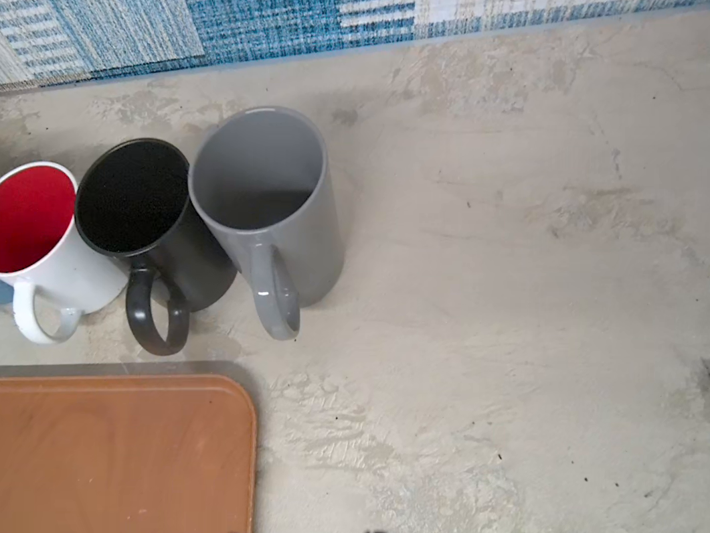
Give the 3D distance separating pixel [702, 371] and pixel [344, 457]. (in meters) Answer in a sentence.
That's roughly 0.232 metres.
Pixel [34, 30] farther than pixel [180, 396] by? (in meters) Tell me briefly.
Estimated 0.122 metres.
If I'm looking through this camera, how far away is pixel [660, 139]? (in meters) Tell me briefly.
Close to 0.378 metres.
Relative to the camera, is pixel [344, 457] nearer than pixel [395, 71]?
Yes.
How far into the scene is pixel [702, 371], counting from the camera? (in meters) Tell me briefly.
About 0.306 metres from the camera.
